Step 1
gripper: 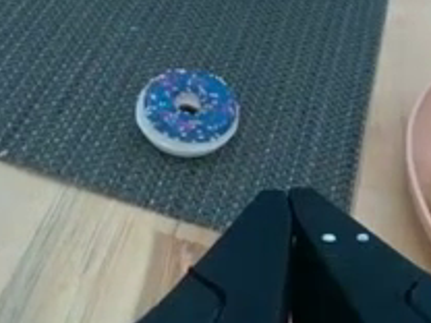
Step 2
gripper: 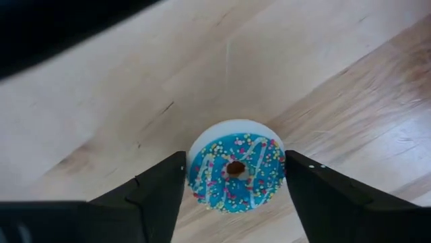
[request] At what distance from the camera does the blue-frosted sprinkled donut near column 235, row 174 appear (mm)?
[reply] Roughly 102 millimeters
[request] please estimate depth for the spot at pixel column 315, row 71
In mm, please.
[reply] Roughly 102 millimeters
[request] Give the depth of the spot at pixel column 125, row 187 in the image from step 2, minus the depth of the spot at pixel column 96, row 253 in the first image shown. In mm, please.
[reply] -216 millimeters
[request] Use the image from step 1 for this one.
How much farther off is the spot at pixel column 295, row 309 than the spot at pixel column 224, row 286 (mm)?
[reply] Roughly 20 millimeters
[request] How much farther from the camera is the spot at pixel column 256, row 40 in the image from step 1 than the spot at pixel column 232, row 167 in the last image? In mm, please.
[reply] 283 millimeters
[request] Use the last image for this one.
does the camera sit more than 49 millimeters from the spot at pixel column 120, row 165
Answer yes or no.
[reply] Yes
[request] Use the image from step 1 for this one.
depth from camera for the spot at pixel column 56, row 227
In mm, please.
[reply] Roughly 289 millimeters
